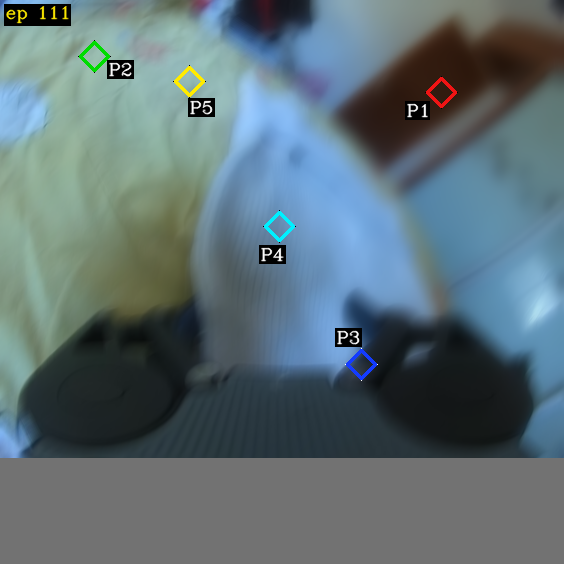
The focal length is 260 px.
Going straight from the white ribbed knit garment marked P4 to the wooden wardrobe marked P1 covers 110.3 inches.
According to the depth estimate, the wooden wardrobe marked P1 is 78.6 inches from the camera.
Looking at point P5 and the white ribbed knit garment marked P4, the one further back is point P5.
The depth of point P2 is 6.6 inches.
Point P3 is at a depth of 2.6 inches.
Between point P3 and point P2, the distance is 12.5 inches.
